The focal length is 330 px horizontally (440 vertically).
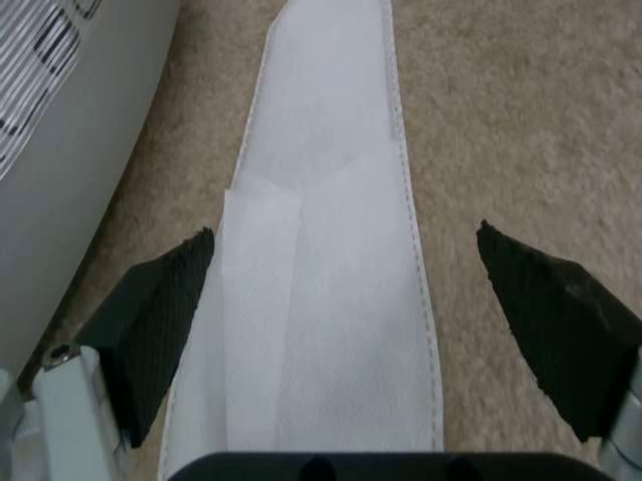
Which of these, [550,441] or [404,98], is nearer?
[550,441]

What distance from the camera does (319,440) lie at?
4.32 inches

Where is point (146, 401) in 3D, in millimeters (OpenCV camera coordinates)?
(-43, 29, 79)

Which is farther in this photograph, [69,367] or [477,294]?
[477,294]

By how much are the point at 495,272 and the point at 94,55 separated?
0.180 metres

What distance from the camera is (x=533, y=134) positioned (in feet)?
0.493

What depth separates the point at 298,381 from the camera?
0.386 ft

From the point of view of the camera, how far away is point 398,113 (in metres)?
0.169

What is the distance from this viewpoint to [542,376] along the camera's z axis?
8.5 cm

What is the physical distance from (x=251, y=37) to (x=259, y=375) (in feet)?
0.632

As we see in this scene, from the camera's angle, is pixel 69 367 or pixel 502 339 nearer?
pixel 69 367

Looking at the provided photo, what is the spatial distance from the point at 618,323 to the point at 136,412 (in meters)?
0.107

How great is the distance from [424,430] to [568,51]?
0.516ft

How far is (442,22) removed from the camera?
19.2cm

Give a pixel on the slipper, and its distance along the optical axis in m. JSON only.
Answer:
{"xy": [321, 280], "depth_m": 0.132}

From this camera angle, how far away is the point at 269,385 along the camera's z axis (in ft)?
0.386

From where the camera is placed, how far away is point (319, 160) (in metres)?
0.160

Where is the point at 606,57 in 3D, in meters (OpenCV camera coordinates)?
(0.136, -0.066, 0.156)
